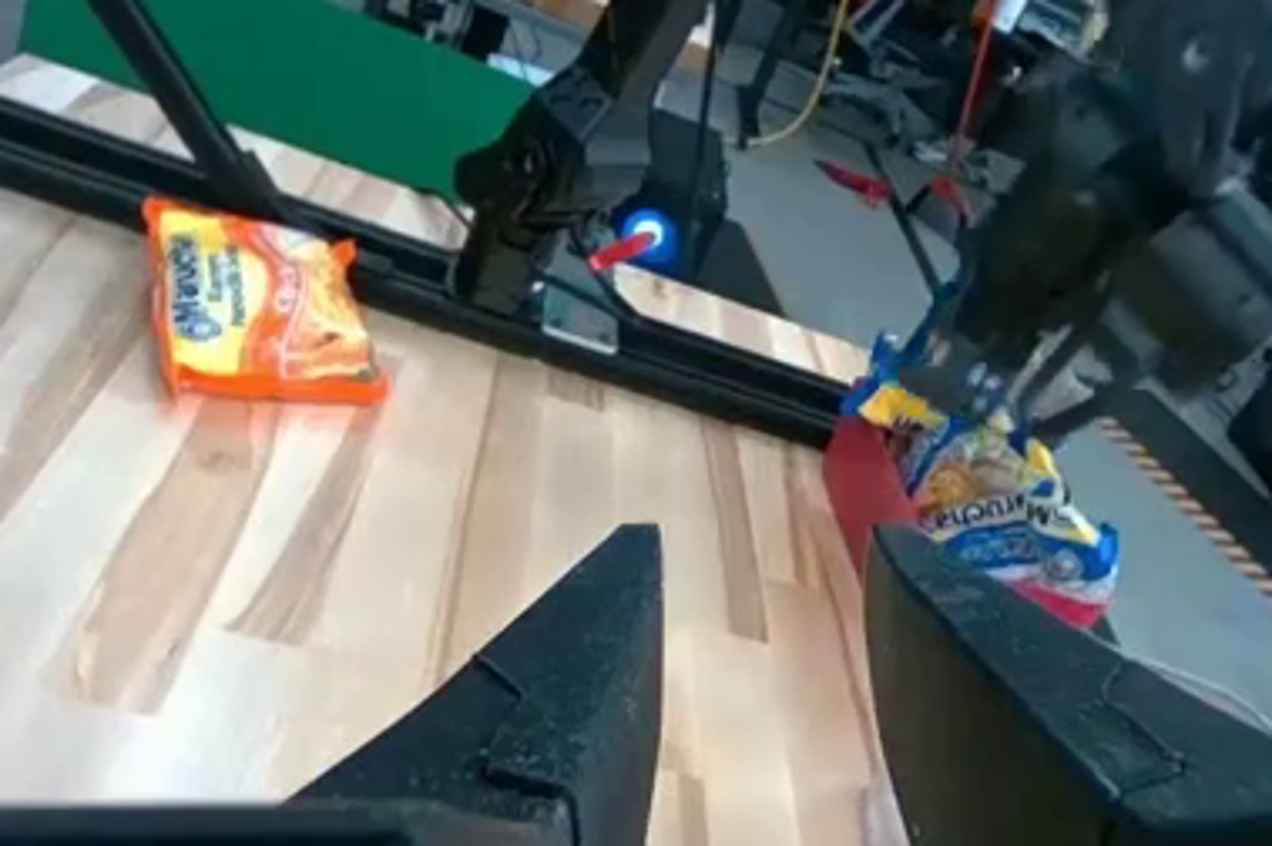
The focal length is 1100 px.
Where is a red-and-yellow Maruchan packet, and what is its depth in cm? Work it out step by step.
Pixel: (263, 337)
Opposite edges: (157, 295), (358, 307)
Size in pixels = √((358 - 157)² + (307 - 295)²) = 201 px
Physical size ≈ 10.1 cm
Depth = focal length × physical size / size in pixels = 1100 × 10.1 / 201 = 55.3 cm
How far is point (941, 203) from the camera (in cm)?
443.2
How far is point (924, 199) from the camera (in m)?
4.387
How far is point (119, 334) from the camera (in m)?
0.561
